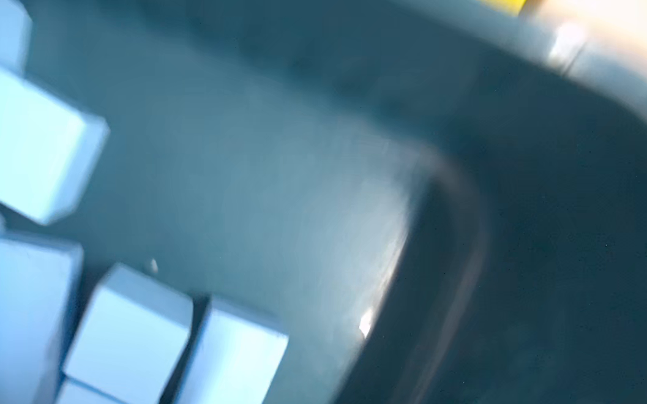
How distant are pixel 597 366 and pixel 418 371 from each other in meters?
0.054

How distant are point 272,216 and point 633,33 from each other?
9.8 cm

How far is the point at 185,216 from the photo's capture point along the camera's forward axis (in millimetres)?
133

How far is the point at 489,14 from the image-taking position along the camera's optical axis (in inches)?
3.32

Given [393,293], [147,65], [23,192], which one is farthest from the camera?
[393,293]

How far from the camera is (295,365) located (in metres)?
0.147

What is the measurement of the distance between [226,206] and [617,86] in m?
0.096

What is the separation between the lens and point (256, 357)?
127mm

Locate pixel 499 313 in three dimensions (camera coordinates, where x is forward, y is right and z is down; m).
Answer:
(0.144, 0.052, 0.034)

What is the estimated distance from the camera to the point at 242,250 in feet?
0.456

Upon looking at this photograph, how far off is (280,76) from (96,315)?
3.41 inches

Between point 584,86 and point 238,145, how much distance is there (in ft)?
0.277

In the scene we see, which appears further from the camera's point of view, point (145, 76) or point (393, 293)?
point (393, 293)

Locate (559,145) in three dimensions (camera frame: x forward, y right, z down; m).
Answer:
(0.119, 0.053, -0.011)

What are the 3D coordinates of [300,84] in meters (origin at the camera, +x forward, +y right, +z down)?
(0.133, -0.009, -0.033)

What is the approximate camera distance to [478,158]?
145mm

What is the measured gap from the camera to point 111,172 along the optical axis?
12.5cm

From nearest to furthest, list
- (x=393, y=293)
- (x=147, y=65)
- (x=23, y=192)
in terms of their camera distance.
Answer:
(x=23, y=192) < (x=147, y=65) < (x=393, y=293)

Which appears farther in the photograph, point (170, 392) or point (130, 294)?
point (170, 392)

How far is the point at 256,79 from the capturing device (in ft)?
0.434

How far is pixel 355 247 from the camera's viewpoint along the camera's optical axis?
0.149 m

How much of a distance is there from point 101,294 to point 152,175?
4.2 centimetres
